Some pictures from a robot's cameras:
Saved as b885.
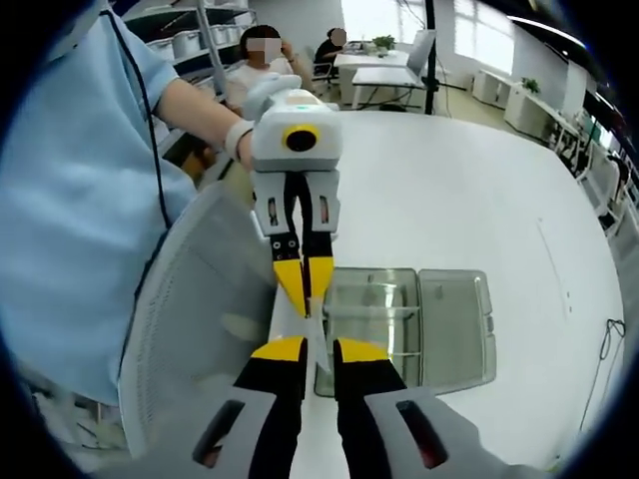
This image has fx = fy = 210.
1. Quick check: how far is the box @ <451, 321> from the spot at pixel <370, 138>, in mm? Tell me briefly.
Just about 485 millimeters.
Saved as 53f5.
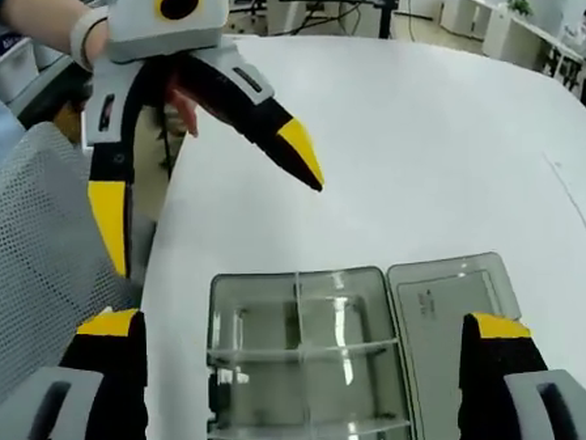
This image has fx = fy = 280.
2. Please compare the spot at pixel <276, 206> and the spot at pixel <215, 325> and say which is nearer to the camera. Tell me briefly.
Closer: the spot at pixel <215, 325>
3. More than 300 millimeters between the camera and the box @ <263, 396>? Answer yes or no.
no
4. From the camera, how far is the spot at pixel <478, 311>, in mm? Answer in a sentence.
The depth is 173 millimeters.
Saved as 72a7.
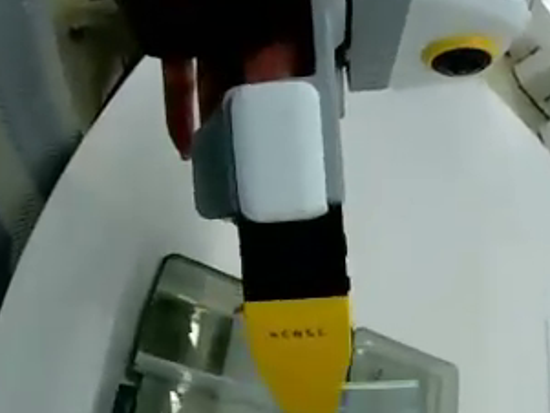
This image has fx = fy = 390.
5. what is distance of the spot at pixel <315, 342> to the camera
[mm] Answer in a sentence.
It's roughly 99 millimeters from the lens.
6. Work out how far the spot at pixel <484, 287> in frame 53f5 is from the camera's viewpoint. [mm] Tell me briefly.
Roughly 183 millimeters from the viewpoint.
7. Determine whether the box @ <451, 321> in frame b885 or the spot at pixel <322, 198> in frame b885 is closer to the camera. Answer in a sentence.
The spot at pixel <322, 198> in frame b885 is the nearer one.
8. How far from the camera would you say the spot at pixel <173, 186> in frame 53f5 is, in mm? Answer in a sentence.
It's 288 millimeters away.
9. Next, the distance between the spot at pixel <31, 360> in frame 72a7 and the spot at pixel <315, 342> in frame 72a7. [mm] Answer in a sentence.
I'd say 163 millimeters.
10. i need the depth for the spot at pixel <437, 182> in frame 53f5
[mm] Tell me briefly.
284 millimeters from the camera.
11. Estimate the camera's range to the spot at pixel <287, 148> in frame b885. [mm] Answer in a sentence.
That's 148 millimeters.
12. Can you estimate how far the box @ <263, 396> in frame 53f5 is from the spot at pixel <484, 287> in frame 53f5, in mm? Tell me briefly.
Approximately 191 millimeters.
